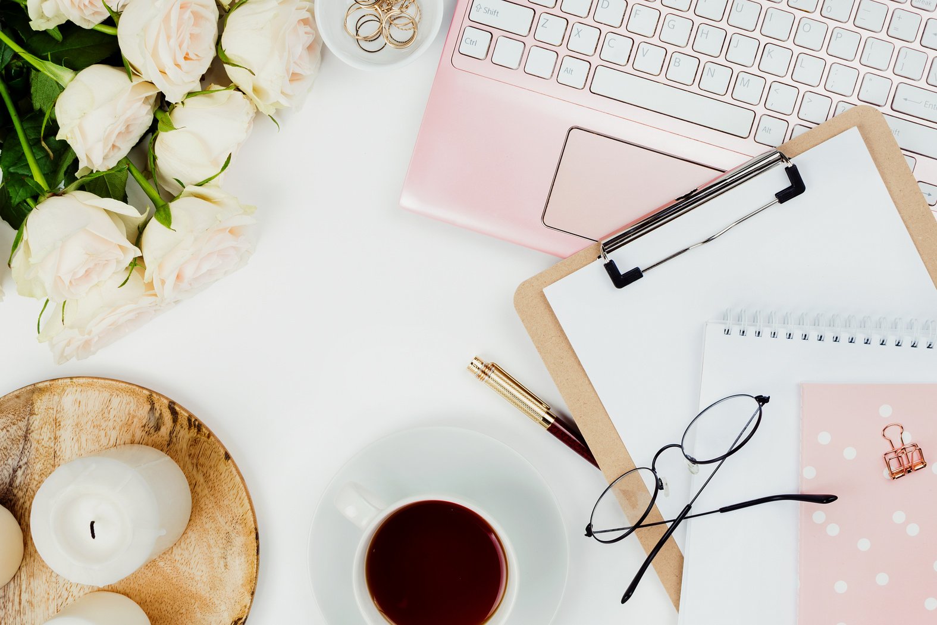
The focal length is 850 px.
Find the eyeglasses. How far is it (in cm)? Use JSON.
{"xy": [696, 450], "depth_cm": 47.1}
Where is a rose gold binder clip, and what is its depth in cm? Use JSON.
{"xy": [901, 455], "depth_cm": 45.1}
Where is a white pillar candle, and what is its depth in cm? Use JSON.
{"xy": [110, 512], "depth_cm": 44.2}
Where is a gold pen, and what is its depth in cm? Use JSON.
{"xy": [527, 405], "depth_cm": 48.8}
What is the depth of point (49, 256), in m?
0.406
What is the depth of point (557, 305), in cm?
47.5
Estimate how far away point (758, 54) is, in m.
0.462
